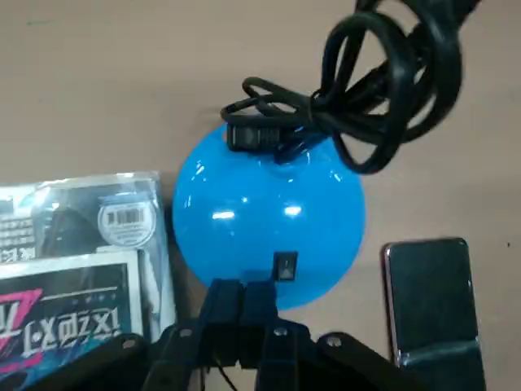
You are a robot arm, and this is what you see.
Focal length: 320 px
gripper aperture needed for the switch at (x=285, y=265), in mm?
roughly 14 mm
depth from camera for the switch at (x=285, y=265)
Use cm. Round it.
The depth is 19 cm.
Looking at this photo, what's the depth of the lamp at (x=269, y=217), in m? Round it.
About 0.22 m from the camera.
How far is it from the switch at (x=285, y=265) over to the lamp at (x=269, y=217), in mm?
I'd say 40 mm.
